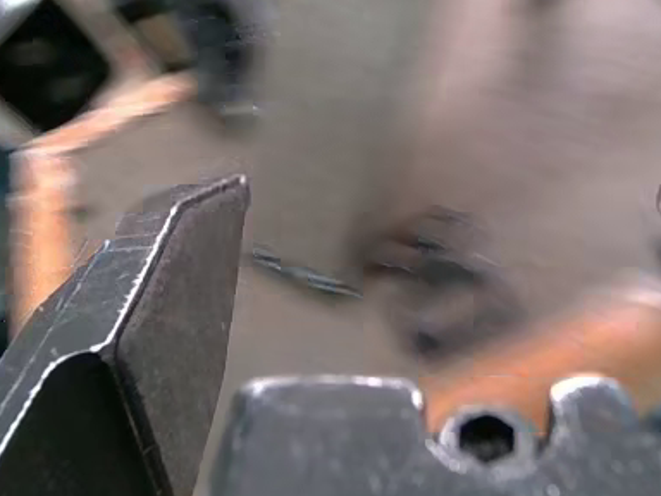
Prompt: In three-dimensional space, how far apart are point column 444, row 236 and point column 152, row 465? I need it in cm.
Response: 11.4 cm.

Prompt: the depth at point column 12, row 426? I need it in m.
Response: 0.059 m.

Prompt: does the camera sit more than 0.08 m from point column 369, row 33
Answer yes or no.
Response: Yes.

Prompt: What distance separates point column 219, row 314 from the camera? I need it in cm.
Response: 8.9 cm.

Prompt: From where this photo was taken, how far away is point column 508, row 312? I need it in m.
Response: 0.154 m.

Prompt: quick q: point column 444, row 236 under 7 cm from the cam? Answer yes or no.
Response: No.

